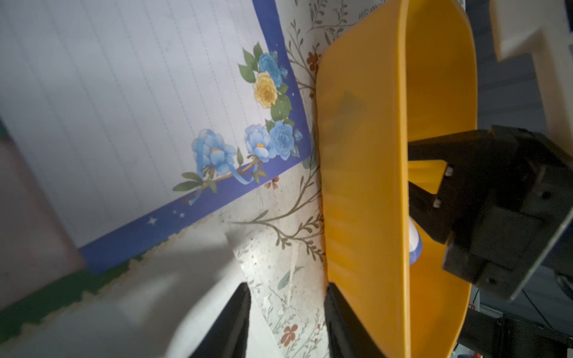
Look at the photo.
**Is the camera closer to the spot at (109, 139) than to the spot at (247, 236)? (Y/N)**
Y.

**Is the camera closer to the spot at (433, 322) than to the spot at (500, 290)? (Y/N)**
N.

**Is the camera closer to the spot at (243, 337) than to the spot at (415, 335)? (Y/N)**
Y.

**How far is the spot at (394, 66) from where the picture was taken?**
Depth: 8.8 centimetres.

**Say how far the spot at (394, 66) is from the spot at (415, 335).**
Around 23.0 centimetres, point to point.

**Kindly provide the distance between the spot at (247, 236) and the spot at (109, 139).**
It's about 7.5 centimetres.

